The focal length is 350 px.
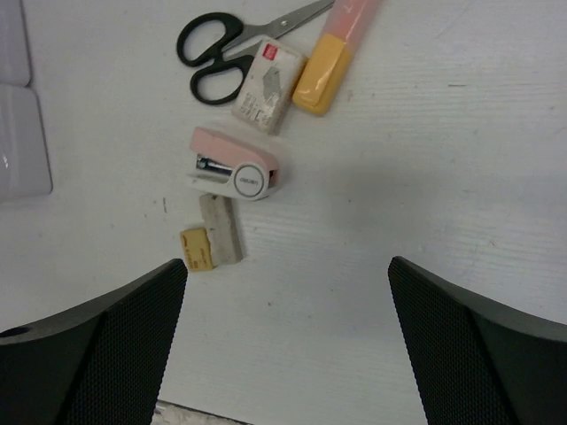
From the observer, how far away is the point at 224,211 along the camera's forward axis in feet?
0.822

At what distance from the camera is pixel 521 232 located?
209 mm

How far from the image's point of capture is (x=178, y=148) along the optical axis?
26.3 centimetres

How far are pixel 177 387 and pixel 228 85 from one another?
0.259 metres

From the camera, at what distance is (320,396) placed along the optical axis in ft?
0.884

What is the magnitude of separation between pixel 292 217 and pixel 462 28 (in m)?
0.154

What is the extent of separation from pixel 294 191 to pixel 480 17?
150 millimetres

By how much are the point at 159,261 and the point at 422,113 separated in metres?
0.228

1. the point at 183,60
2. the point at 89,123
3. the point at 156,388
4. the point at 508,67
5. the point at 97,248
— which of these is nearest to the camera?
the point at 156,388

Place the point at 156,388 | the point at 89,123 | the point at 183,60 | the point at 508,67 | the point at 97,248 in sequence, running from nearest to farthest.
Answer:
the point at 156,388
the point at 508,67
the point at 183,60
the point at 89,123
the point at 97,248

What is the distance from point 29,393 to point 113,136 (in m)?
0.255

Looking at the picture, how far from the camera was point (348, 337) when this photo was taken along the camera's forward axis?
0.254 metres

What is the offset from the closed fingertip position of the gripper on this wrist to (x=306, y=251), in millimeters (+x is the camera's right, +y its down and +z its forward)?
(13, 6, 101)

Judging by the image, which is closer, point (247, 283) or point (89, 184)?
point (247, 283)

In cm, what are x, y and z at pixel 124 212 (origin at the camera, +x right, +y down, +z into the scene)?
(-13.8, -0.5, 28.9)

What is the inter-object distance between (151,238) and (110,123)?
0.098 m

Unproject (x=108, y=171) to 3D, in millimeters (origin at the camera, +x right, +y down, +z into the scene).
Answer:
(-150, -38, 286)

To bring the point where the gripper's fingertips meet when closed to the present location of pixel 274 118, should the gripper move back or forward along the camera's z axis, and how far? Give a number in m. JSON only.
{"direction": "forward", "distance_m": 0.073}

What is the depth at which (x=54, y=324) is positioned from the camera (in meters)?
0.081

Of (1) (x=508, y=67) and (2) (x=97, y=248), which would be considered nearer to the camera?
(1) (x=508, y=67)

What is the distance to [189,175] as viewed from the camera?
0.243 metres

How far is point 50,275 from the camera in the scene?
328 millimetres

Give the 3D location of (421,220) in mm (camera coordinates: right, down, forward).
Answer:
(84, 1, 224)

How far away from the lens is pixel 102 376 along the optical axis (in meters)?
0.085

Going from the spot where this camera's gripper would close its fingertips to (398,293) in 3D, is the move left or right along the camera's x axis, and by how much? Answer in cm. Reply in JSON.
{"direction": "right", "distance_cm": 4.6}

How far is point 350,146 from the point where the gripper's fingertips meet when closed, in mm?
109
